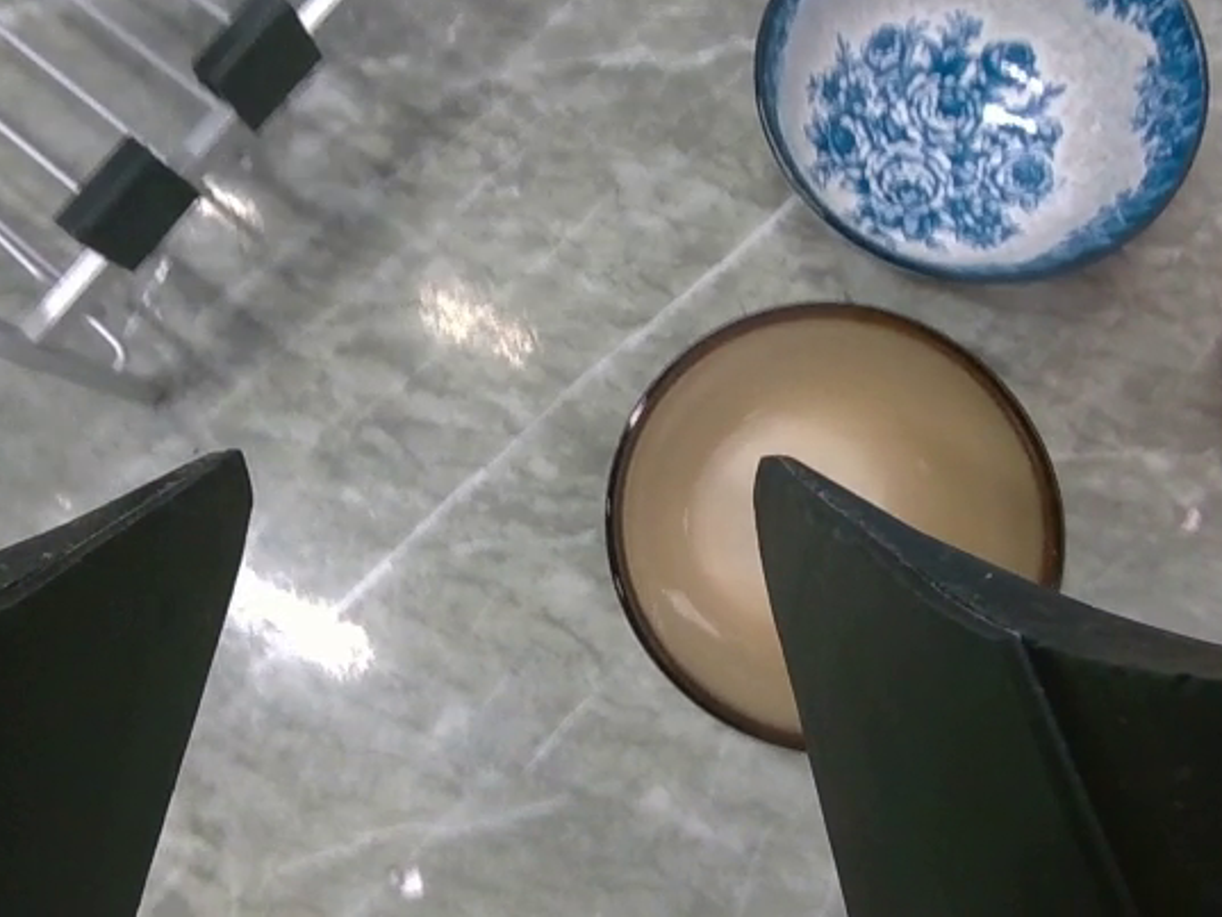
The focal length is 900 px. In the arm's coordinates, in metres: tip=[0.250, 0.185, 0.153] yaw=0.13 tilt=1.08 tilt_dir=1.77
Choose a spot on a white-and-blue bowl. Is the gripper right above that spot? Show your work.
White-and-blue bowl: pixel (984, 71)
Going straight down, the gripper lands at: (569, 513)
Offset right in the image ≈ 0.135 m
Offset up in the image ≈ 0.139 m
Image right, in the arm's axes = (cos(yaw), sin(yaw)) = (cos(0.13), sin(0.13)) = (0.992, 0.130)
Image up, in the arm's axes = (-sin(yaw), cos(yaw)) = (-0.130, 0.992)
Move = offset right · image right + offset up · image up = 0.135 · (0.992, 0.130) + 0.139 · (-0.130, 0.992) = (0.116, 0.155) m
Target = tip + move = (0.250, 0.185) + (0.116, 0.155) = (0.366, 0.340) m
Distance to move = √(0.116² + 0.155²) = 0.194 m
Lined up (within 0.02 m)? 0.194 ≥ 0.02, so no
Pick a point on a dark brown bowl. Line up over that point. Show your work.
Dark brown bowl: pixel (856, 408)
Going straight down, the gripper lands at: (569, 513)
Offset right in the image ≈ 0.080 m
Offset up in the image ≈ 0.026 m
Image right, in the arm's axes = (cos(yaw), sin(yaw)) = (cos(0.13), sin(0.13)) = (0.992, 0.130)
Image up, in the arm's axes = (-sin(yaw), cos(yaw)) = (-0.130, 0.992)
Move = offset right · image right + offset up · image up = 0.080 · (0.992, 0.130) + 0.026 · (-0.130, 0.992) = (0.076, 0.036) m
Target = tip + move = (0.250, 0.185) + (0.076, 0.036) = (0.326, 0.221) m
Distance to move = √(0.076² + 0.036²) = 0.084 m
Lined up before moving (within 0.02 m)? 0.084 ≥ 0.02, so no
